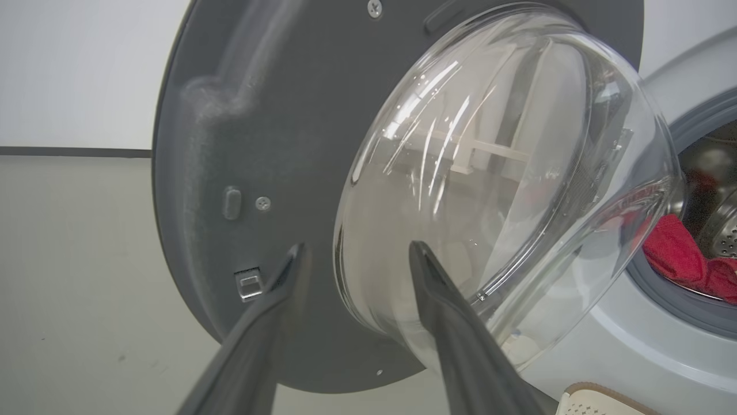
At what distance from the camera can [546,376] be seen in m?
0.512

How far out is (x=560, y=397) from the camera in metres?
0.501

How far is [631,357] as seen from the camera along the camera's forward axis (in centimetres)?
40.4

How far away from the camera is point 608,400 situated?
439 mm

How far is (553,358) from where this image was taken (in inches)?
19.49

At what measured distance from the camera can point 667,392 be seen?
37.8 centimetres

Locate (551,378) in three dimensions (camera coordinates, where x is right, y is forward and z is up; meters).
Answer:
(0.335, 0.507, -0.288)

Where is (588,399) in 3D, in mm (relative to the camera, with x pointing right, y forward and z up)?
(374, 463, -303)

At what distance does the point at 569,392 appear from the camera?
1.597 feet

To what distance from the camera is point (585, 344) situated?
0.448 metres

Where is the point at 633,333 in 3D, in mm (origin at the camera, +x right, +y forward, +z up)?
(389, 398, -163)

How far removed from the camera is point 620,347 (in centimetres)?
41.1

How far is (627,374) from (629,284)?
0.146 meters
